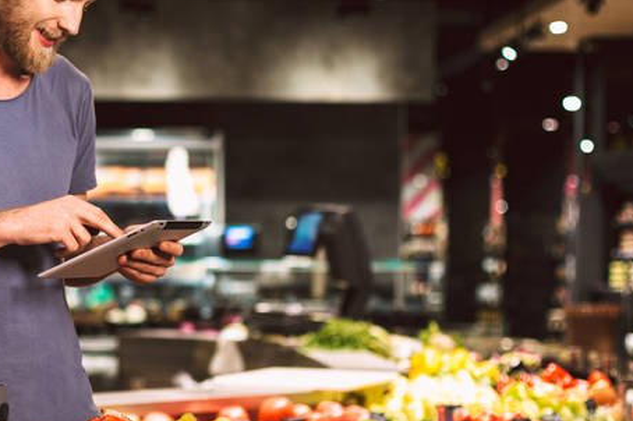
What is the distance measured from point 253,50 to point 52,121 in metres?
12.3

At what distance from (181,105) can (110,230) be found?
13117mm

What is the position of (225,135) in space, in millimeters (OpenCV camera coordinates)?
(-932, -760, 15094)

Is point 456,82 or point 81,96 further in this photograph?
point 456,82

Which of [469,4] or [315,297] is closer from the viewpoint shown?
[315,297]

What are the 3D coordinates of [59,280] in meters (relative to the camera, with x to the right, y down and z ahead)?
(-0.37, 0.10, 2.10)

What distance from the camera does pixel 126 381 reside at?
10587mm

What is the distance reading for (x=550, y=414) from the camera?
5.42 metres

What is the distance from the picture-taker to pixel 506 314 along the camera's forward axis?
70.6ft

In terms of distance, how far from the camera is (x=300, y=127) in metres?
15.2

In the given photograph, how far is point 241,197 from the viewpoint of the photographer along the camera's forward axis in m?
15.0

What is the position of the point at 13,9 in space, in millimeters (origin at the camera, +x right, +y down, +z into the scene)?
(-427, -285, 2070)

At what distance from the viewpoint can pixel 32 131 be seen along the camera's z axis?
2158mm

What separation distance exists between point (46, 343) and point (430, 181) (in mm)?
31124

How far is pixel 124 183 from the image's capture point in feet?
44.0

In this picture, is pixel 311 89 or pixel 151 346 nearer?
pixel 151 346

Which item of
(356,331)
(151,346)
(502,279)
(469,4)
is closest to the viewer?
(356,331)

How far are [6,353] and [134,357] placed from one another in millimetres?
8501

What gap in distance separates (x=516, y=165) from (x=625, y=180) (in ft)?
19.0

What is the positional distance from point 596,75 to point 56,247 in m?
15.5

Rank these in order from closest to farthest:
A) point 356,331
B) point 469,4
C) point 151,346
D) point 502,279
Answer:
point 356,331, point 151,346, point 469,4, point 502,279

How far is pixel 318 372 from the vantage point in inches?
245

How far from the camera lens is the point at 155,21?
1437cm
